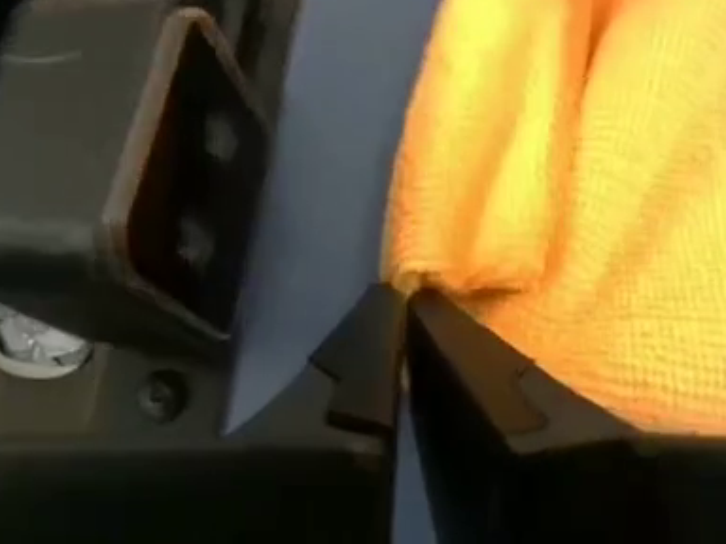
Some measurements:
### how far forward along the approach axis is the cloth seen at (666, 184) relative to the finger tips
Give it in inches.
0.5 in

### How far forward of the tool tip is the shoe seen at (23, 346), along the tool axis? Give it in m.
0.007 m

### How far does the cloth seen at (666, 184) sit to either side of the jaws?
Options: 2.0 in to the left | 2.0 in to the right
2.0 in to the right

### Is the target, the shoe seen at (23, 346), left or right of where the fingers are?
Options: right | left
left

